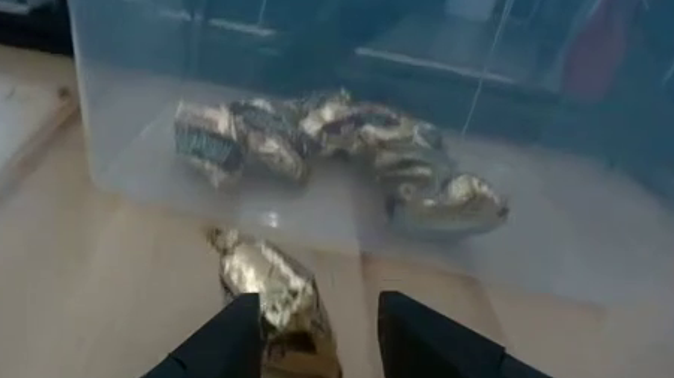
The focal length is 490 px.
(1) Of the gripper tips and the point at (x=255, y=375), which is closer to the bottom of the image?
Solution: The point at (x=255, y=375) is nearer the bottom of the image than the gripper tips.
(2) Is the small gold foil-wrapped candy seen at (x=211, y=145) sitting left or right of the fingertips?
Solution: Left, I think.
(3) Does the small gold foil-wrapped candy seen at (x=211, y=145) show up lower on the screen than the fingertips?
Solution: No.
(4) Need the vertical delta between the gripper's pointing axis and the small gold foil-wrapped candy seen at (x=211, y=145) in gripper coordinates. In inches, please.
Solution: 0.8 in up relative to the gripper axis.
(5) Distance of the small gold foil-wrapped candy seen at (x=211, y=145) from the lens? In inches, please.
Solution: I'd say 7.6 in.
